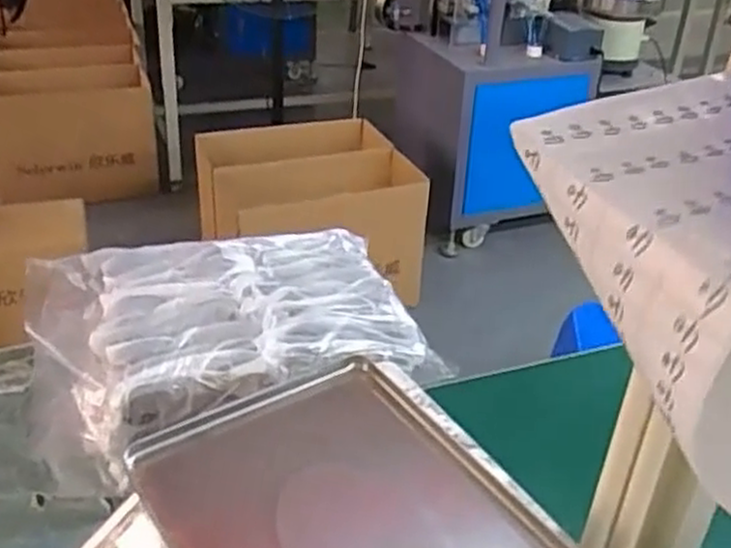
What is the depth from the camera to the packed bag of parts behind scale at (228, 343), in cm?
68.4
